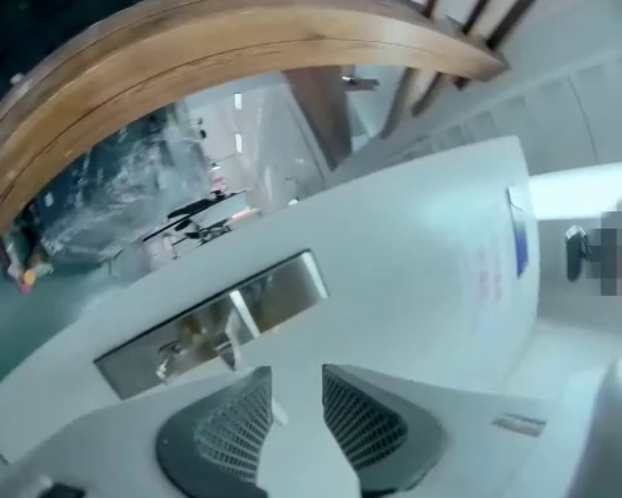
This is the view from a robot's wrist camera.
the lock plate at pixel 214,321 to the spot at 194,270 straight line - 60 millimetres
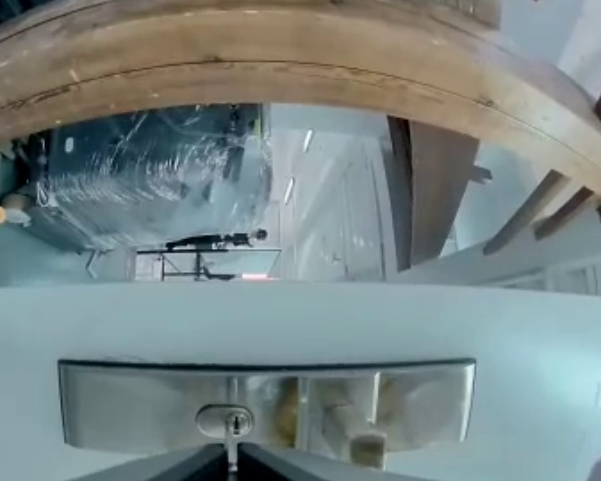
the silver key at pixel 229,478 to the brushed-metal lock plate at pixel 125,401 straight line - 101 millimetres
